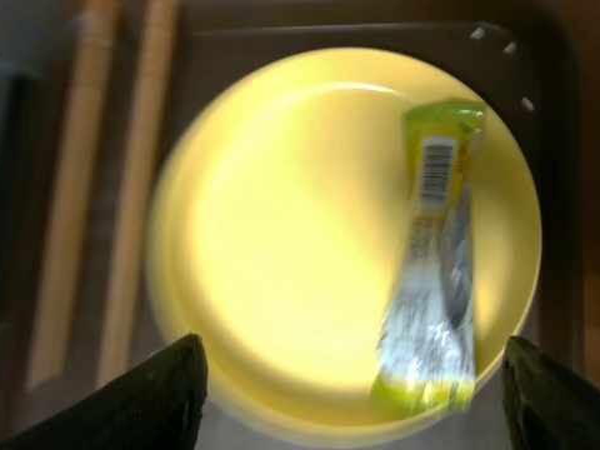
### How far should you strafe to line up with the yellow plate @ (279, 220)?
left: 3.7 cm

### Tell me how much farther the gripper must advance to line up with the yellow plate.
roughly 12.2 cm

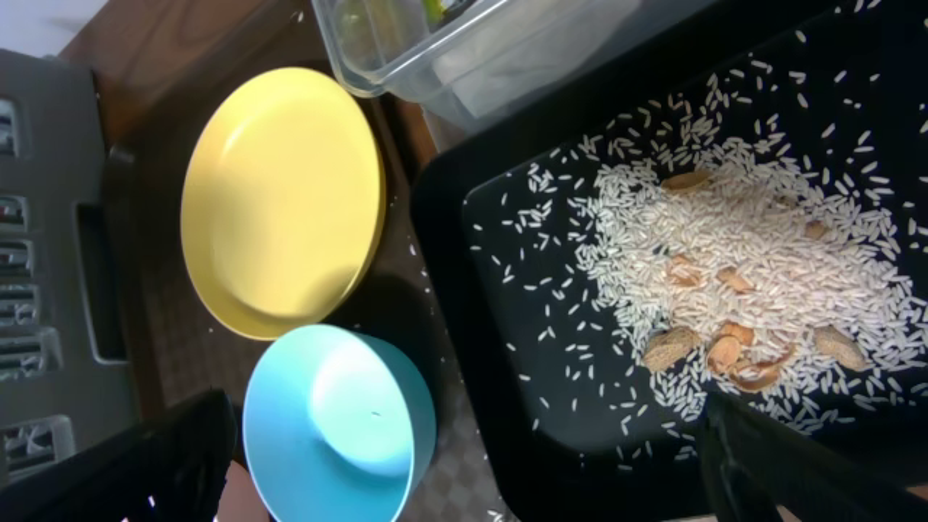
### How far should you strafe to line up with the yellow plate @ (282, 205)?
left: 12.7 cm

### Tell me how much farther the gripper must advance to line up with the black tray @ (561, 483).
roughly 9.8 cm

